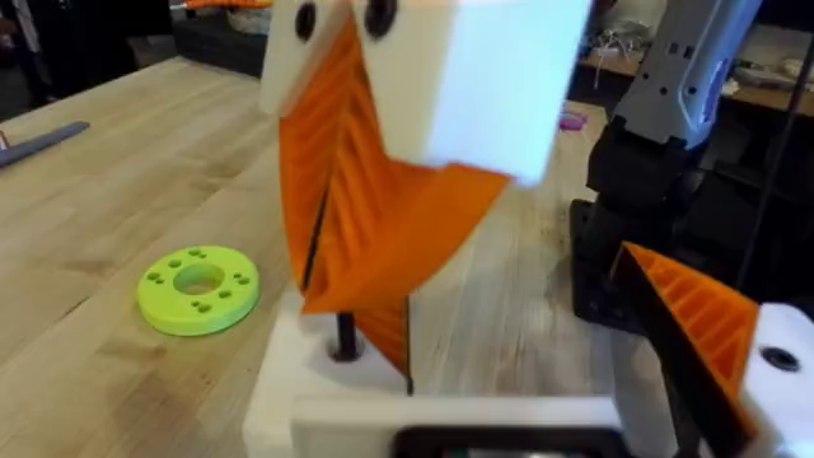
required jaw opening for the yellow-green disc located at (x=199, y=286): 3.5 in
